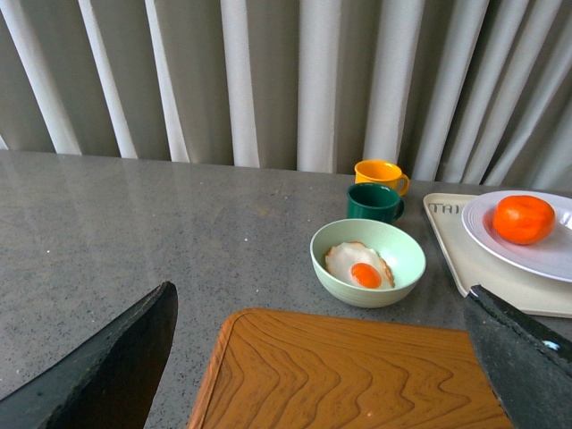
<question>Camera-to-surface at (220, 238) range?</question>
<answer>roughly 51.1 cm</answer>
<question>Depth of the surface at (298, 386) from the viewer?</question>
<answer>roughly 30.9 cm</answer>
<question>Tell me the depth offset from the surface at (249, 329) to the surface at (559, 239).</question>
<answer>roughly 16.0 cm</answer>
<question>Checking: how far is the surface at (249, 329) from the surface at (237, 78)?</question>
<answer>roughly 43.5 cm</answer>
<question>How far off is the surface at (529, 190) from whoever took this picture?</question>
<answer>roughly 66.4 cm</answer>
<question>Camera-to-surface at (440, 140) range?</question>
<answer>roughly 63.7 cm</answer>
